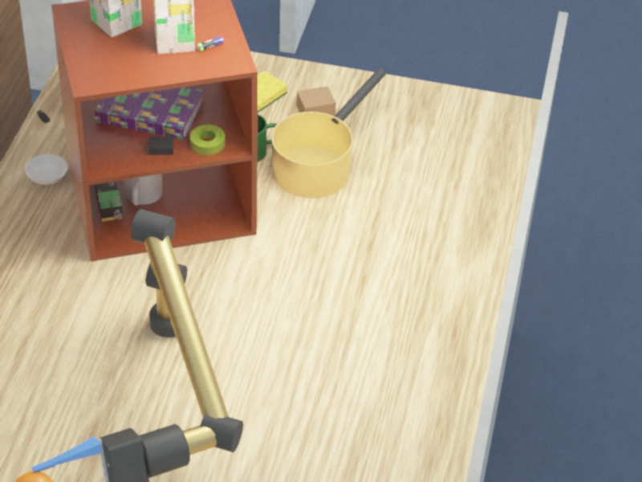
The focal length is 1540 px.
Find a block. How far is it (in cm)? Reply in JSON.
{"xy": [160, 145], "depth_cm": 296.4}
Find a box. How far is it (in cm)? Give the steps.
Pixel: (316, 100)
Edge pixels: (297, 99), (335, 101)
Size in pixels = √((335 - 297)² + (101 - 99)²) = 38 px
Physical size ≈ 8.3 cm
Distance = focal length × physical size / size in pixels = 1540 × 8.3 / 38 = 336.4 cm
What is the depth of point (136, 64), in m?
2.845
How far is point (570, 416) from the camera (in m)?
3.811
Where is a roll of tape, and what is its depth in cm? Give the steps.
Pixel: (207, 133)
Edge pixels: (190, 139), (224, 139)
Size in pixels = 224 - 190 = 34 px
Physical size ≈ 6.5 cm
Distance = focal length × physical size / size in pixels = 1540 × 6.5 / 34 = 294.4 cm
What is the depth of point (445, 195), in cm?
323.8
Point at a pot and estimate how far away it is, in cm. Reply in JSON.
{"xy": [316, 149], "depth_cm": 332.4}
